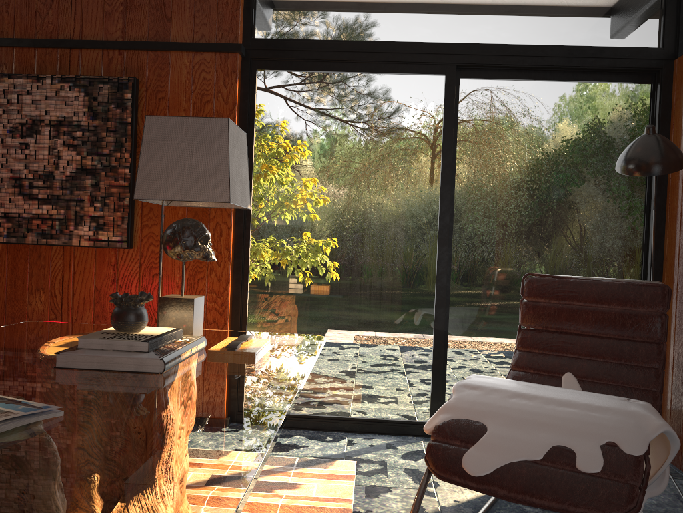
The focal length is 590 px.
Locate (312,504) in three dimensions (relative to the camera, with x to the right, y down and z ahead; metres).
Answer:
(-0.11, 0.91, 2.18)

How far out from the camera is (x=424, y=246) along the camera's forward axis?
3.07 metres

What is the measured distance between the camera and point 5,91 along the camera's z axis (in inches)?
119

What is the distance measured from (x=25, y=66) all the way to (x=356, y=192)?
1.84m

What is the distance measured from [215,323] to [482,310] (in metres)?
1.39

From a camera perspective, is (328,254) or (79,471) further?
(328,254)

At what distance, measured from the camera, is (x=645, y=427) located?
1.61 metres

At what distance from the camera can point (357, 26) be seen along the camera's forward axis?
3065 mm

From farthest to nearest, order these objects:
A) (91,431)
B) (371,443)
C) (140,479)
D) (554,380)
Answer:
(371,443) > (554,380) > (91,431) > (140,479)

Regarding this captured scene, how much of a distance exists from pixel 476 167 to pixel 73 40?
2186 millimetres

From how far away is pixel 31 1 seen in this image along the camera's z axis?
3.07 meters

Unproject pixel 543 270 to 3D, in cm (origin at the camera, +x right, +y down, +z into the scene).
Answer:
(105, 7, 308)

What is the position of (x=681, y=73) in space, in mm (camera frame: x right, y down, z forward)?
(1659, -890, 2887)

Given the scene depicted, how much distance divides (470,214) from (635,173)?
2.92 ft

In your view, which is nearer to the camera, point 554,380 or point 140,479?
point 140,479

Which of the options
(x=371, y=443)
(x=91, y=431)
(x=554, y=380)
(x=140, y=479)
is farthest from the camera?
(x=371, y=443)

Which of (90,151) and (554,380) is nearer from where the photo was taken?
(554,380)

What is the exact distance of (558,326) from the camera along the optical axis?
8.28 feet

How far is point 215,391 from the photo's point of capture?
52.5 inches

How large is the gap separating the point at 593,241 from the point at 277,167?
1.69 metres

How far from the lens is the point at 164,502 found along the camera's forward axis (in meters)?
0.76

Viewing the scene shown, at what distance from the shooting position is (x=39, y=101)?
302cm

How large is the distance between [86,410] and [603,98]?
9.42 ft
